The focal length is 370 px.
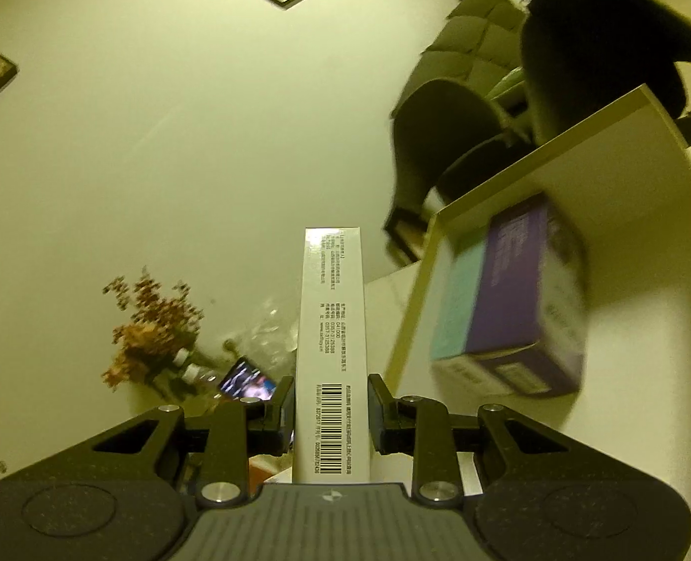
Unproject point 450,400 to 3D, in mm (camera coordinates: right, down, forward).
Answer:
(90, 101, 296)

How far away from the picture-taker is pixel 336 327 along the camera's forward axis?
0.410 ft

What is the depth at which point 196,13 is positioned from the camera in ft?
3.374

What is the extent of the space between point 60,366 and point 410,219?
42.64 inches

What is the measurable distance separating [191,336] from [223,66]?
88.5 cm

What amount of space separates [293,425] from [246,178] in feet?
3.202

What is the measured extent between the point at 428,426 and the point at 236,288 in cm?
87.5

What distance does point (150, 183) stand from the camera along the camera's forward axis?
849 mm

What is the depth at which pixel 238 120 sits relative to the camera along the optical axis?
3.333ft

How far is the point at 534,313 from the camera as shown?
8.70 inches

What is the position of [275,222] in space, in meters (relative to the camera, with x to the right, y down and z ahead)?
(-0.191, -0.159, 0.998)

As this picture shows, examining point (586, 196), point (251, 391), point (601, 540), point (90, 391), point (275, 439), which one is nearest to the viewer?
point (601, 540)

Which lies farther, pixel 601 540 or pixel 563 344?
pixel 563 344

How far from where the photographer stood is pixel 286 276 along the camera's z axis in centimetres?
97.9

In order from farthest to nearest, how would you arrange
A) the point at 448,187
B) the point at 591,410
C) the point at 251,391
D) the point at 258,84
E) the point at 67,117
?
the point at 448,187, the point at 258,84, the point at 67,117, the point at 251,391, the point at 591,410

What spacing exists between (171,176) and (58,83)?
542 millimetres

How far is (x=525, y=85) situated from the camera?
0.651m

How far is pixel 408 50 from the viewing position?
60.57 inches

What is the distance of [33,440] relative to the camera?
0.565 m

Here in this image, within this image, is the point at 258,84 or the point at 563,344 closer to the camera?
the point at 563,344

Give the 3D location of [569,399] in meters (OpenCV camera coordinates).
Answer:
(0.174, 0.089, 0.239)

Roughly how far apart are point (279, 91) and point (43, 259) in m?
0.886

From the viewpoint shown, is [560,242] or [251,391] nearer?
[560,242]
